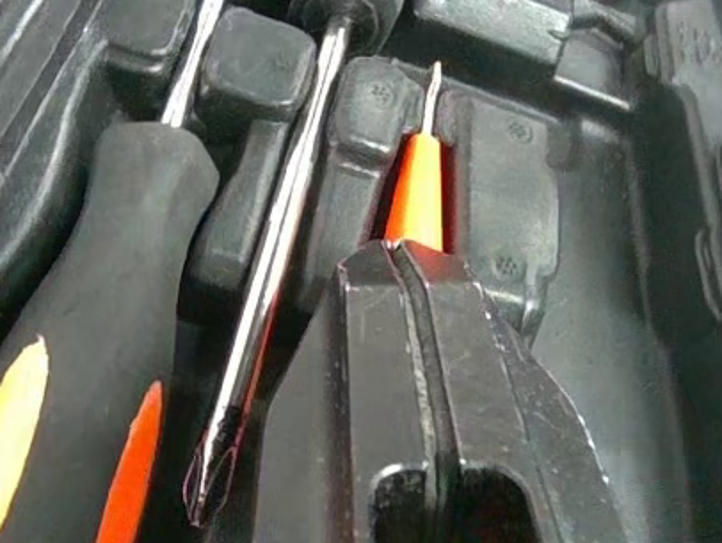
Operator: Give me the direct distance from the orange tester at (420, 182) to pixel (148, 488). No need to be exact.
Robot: around 6 cm
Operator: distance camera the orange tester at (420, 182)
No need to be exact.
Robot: around 12 cm
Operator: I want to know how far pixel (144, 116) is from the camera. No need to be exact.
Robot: around 11 cm
